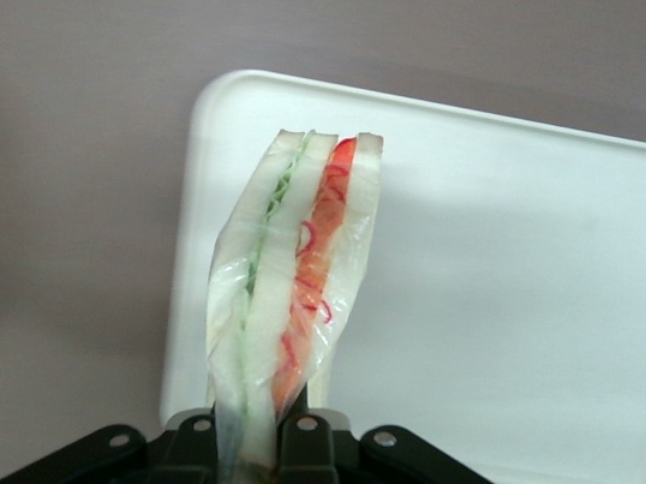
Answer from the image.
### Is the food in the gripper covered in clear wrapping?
Yes, it is

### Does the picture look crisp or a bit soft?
A bit soft and hazy

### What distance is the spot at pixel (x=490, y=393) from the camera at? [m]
approximately 0.339 metres

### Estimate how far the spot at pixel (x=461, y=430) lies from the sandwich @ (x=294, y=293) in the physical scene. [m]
approximately 0.273 metres

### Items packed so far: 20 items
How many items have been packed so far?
20 items

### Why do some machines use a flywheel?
A flywheel stores rotational energy and helps keep a machine's speed steady.

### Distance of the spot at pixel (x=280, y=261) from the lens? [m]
approximately 0.131 metres

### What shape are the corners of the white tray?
Rounded

